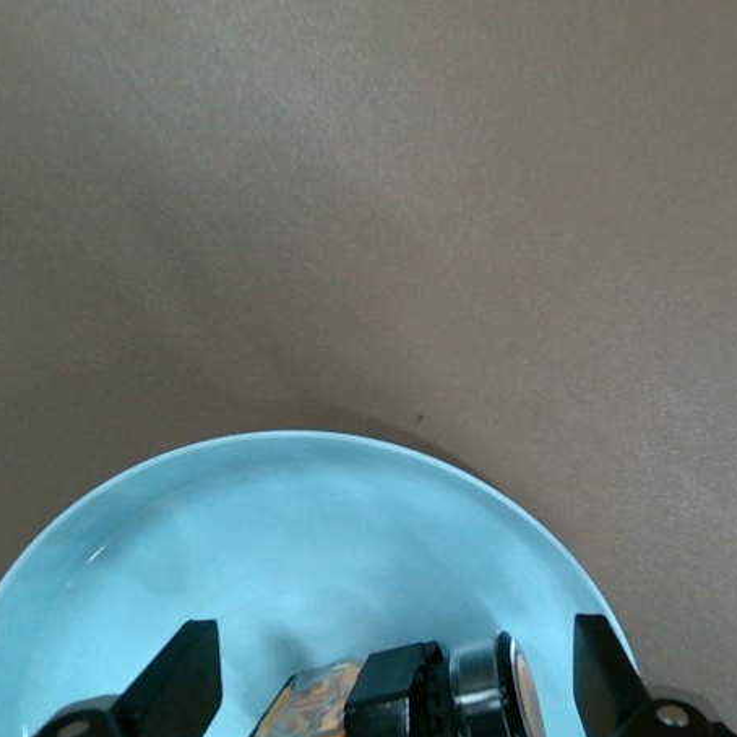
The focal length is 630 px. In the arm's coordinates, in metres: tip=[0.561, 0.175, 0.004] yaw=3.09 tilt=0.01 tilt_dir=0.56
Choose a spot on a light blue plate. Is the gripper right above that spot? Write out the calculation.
Light blue plate: pixel (327, 547)
Where the gripper would land: (403, 611)
Offset right in the image ≈ -0.021 m
Offset up in the image ≈ 0.018 m
Image right, in the arm's axes = (cos(yaw), sin(yaw)) = (cos(3.09), sin(3.09)) = (-0.999, 0.052)
Image up, in the arm's axes = (-sin(yaw), cos(yaw)) = (-0.052, -0.999)
Move = offset right · image right + offset up · image up = -0.021 · (-0.999, 0.052) + 0.018 · (-0.052, -0.999) = (0.020, -0.019) m
Goal = tip + move = (0.561, 0.175) + (0.020, -0.019) = (0.581, 0.156) m
Length of the move = √(0.020² + (-0.019)²) = 0.028 m
Lined up (within 0.02 m)? 0.028 ≥ 0.02, so no
